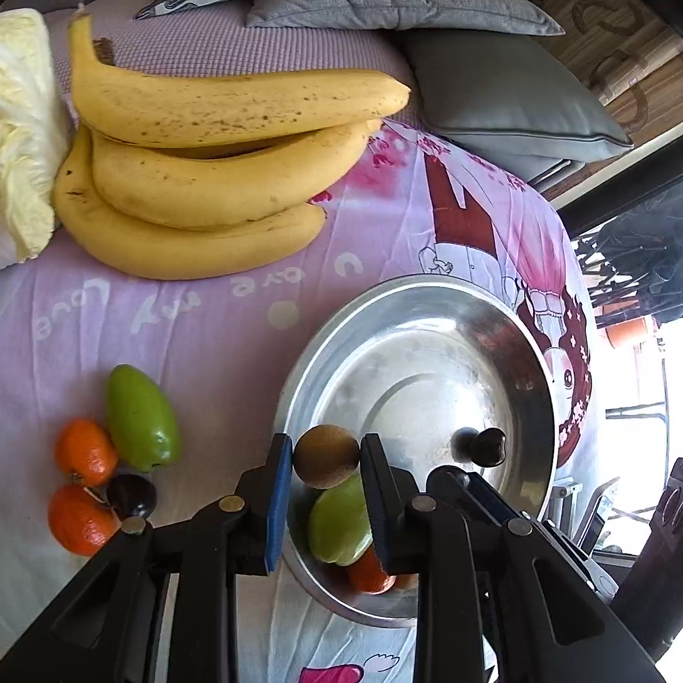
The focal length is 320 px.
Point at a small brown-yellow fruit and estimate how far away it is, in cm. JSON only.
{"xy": [325, 456], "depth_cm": 12.0}
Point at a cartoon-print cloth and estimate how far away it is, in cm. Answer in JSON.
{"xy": [45, 356], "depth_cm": 13.7}
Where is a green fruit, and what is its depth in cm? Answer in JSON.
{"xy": [141, 418], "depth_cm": 13.4}
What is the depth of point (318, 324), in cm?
19.6
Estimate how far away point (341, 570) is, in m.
0.169
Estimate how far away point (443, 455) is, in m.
0.215
